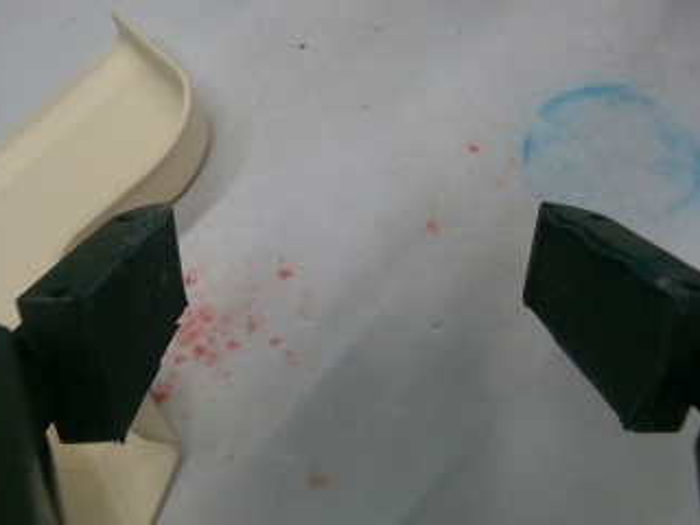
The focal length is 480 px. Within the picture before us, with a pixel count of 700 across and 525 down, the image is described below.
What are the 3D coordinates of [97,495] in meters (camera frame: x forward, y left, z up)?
(0.123, 0.068, -0.063)

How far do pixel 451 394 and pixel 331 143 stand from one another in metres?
0.090

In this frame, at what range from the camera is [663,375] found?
0.072 metres

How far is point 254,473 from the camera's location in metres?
0.120

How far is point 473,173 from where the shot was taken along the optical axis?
0.468 ft

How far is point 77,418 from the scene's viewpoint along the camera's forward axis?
7.0 cm

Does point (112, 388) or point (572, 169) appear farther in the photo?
point (572, 169)

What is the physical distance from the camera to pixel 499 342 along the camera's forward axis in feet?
0.397

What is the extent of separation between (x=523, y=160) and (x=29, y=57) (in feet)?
0.794

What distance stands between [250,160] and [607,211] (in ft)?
0.367

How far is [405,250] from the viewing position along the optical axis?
137mm

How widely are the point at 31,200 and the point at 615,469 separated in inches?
8.34

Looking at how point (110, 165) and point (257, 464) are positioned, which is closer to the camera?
point (257, 464)

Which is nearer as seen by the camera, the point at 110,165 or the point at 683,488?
the point at 683,488

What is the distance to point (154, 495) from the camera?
12.1 cm

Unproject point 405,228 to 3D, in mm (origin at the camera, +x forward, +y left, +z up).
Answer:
(140, -16, 10)

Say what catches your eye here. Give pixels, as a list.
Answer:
- faint blue ring (620,149)

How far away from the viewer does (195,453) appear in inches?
4.96
